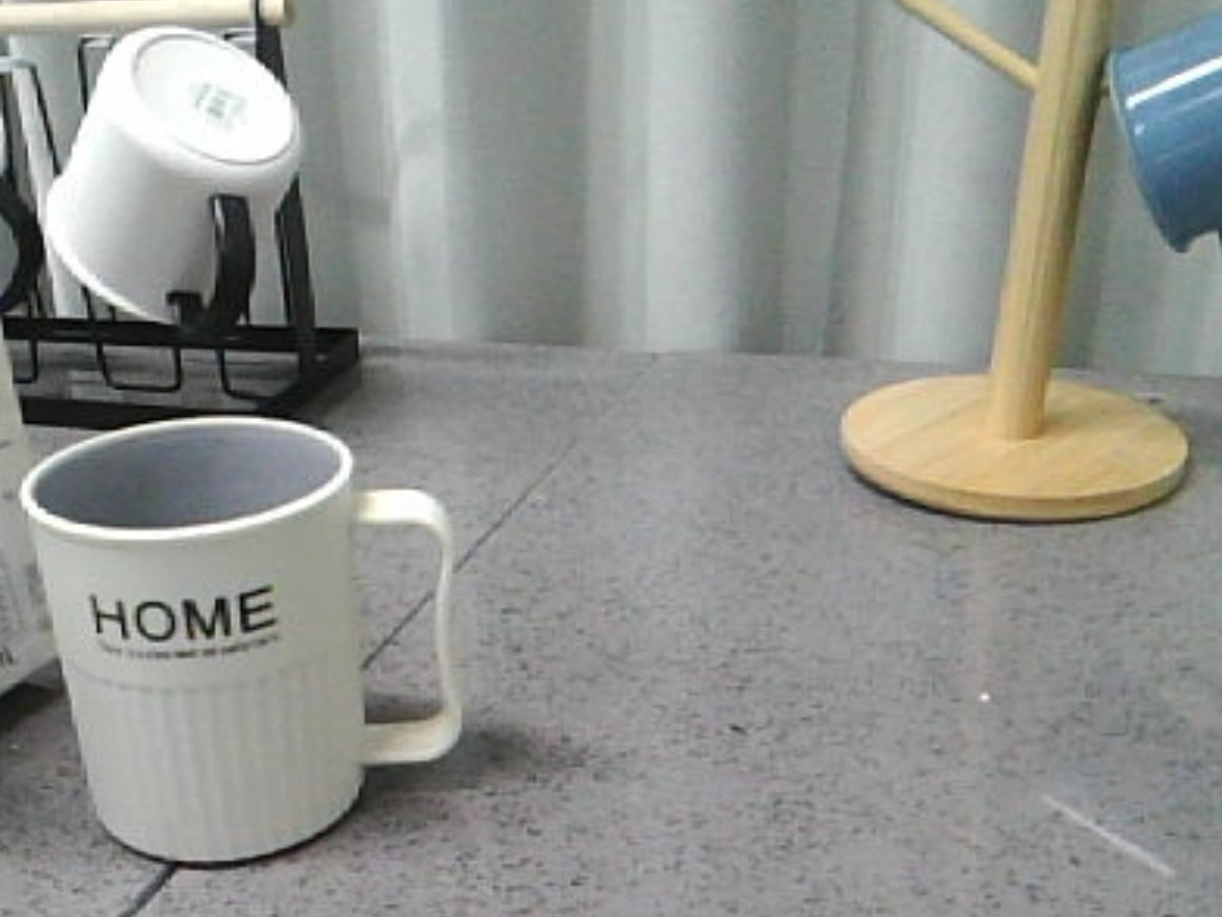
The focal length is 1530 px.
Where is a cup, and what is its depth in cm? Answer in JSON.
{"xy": [194, 538], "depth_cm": 35.1}
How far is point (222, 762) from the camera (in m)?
0.383
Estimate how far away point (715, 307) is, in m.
0.756
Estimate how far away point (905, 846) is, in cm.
39.0
